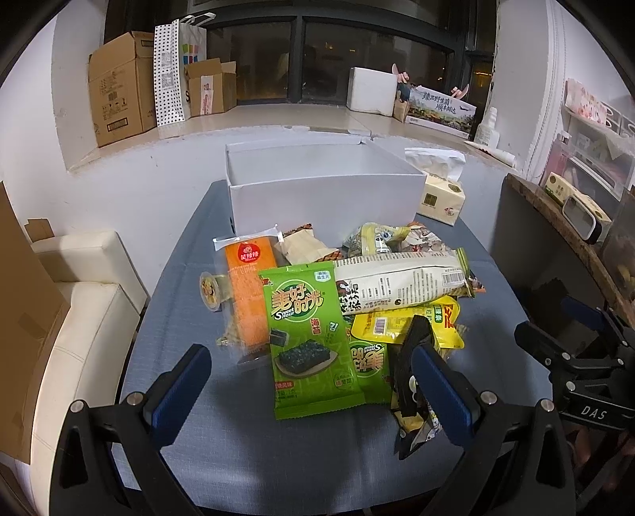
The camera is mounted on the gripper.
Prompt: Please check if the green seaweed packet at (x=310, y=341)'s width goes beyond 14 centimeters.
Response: No

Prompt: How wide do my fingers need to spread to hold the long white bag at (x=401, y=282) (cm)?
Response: 5.9 centimeters

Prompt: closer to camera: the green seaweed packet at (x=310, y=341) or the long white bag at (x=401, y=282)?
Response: The green seaweed packet

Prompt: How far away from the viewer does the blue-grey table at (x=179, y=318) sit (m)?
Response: 0.263 meters

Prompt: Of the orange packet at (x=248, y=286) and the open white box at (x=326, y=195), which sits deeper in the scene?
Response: The open white box

